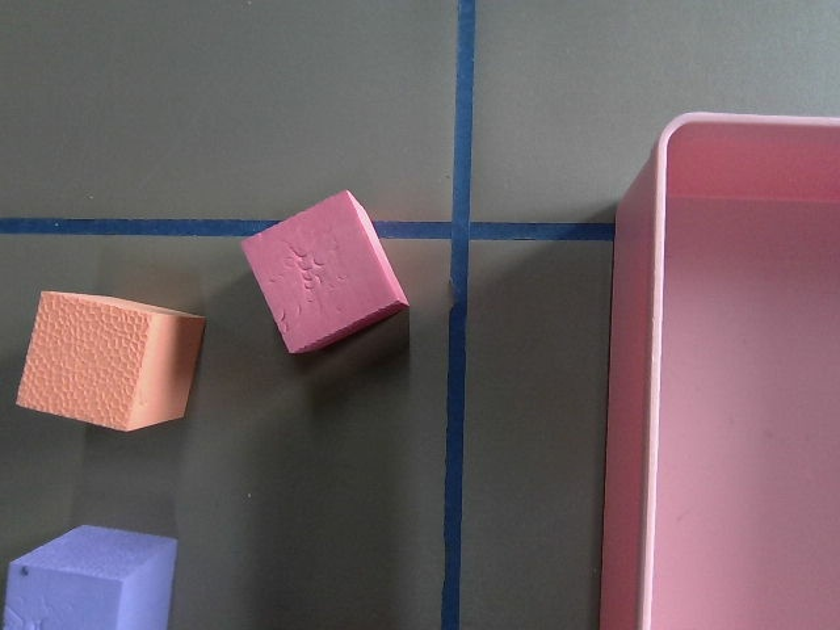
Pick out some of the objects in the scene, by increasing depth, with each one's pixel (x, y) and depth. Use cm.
- pink cube: [324, 274]; 29.8 cm
- pink cube: [112, 362]; 30.2 cm
- purple cube: [85, 578]; 30.2 cm
- pink plastic bin: [722, 508]; 33.5 cm

